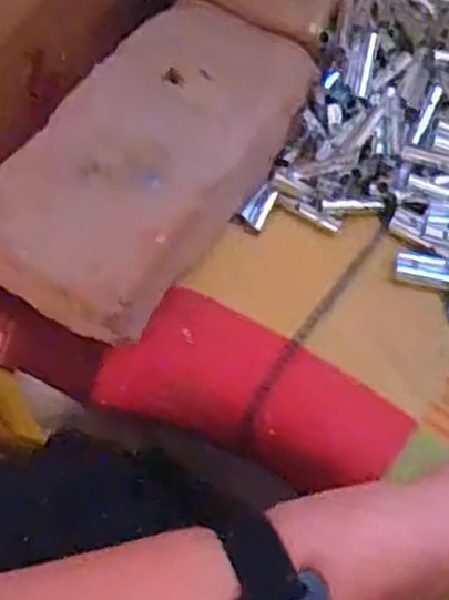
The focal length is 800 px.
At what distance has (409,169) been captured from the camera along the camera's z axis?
1.629 ft

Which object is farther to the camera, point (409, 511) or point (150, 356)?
point (150, 356)

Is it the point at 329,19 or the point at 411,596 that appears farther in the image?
the point at 329,19

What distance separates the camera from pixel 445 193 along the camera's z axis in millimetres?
492

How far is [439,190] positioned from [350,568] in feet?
0.89

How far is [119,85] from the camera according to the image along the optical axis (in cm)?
48.5

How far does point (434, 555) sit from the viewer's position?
306 millimetres

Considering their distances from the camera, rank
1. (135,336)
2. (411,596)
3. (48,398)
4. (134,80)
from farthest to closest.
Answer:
1. (48,398)
2. (134,80)
3. (135,336)
4. (411,596)

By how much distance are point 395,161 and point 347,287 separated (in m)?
0.09

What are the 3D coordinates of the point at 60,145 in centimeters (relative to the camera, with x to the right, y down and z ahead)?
(-9.4, -8.9, 46.7)

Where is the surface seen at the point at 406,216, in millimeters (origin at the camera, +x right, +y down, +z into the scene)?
(113, -52, 494)

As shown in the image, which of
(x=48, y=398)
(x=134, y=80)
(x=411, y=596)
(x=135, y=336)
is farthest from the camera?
(x=48, y=398)

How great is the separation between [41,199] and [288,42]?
19.2 centimetres

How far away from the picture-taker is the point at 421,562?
0.30 m

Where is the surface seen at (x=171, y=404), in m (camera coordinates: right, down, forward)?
(-0.029, 0.058, 0.442)

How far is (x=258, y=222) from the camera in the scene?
19.49 inches

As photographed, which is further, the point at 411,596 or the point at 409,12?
the point at 409,12

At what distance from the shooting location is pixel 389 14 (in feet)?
1.71

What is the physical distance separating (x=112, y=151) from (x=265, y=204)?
0.10m

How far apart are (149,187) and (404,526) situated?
0.811 ft

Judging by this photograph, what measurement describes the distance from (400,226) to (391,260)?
0.076 ft

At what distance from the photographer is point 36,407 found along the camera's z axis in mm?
569

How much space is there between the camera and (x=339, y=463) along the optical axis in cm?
42.8
